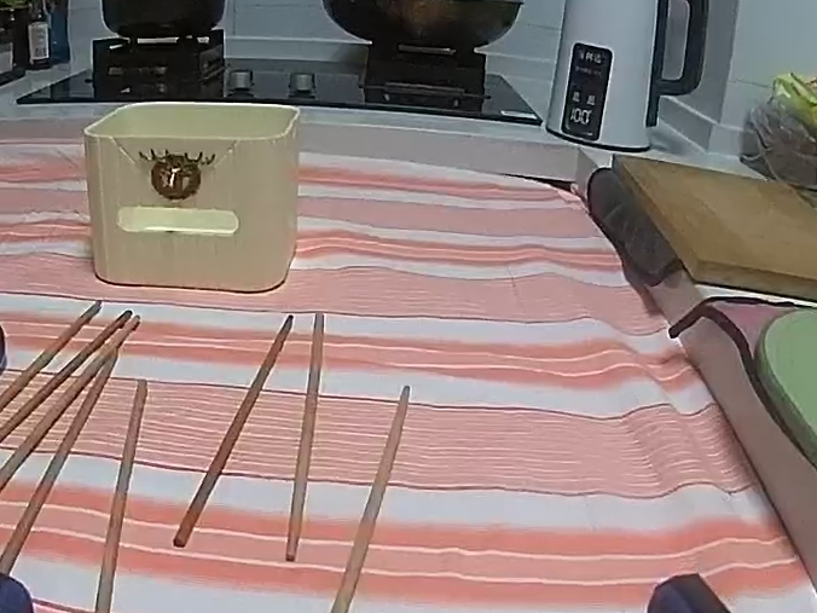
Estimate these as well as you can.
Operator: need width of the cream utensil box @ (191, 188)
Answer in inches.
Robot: I'd say 6.4 inches.
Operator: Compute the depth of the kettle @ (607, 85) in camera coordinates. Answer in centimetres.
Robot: That's 80.4 centimetres.
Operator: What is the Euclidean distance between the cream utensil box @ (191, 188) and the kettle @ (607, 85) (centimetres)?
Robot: About 54.5 centimetres, straight-line.
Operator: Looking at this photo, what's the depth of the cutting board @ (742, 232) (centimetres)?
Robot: That's 54.1 centimetres.
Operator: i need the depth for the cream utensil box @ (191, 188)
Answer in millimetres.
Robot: Approximately 535 millimetres.
